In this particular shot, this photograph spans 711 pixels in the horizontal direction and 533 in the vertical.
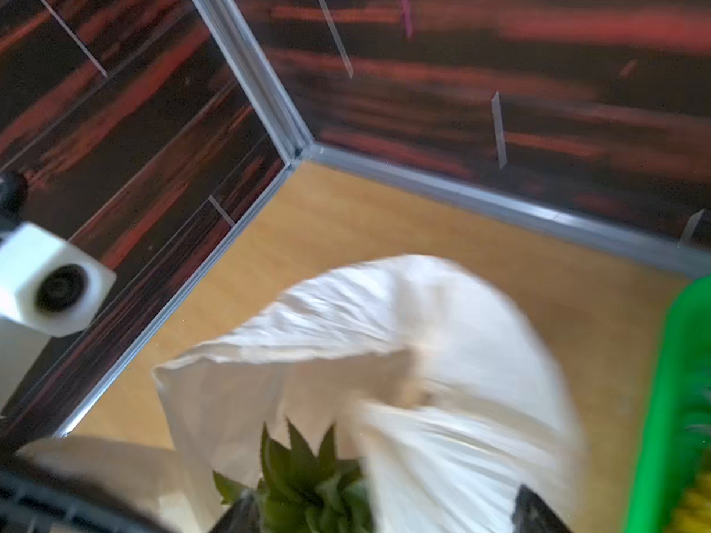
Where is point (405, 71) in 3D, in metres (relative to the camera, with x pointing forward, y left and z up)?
(0.520, -0.067, 0.233)

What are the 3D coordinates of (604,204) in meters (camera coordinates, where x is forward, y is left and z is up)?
(0.465, -0.304, 0.070)

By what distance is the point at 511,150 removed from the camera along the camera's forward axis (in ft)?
1.643

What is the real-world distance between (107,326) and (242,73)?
19.05 inches

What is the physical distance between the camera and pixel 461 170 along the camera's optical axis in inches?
23.36

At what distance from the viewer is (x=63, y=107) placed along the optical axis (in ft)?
1.902

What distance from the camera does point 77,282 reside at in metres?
0.158

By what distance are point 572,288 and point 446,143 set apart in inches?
10.15

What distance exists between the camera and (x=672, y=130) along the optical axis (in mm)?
355

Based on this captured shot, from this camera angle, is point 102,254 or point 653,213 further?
point 102,254

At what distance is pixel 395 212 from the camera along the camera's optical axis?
0.626 metres

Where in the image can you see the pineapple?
[311,511]

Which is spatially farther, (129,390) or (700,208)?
(129,390)

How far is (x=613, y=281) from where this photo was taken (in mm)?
436

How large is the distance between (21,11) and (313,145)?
1.469 ft

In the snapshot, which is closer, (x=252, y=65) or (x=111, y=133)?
(x=111, y=133)

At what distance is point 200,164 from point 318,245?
284 millimetres

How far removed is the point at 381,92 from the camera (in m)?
0.581
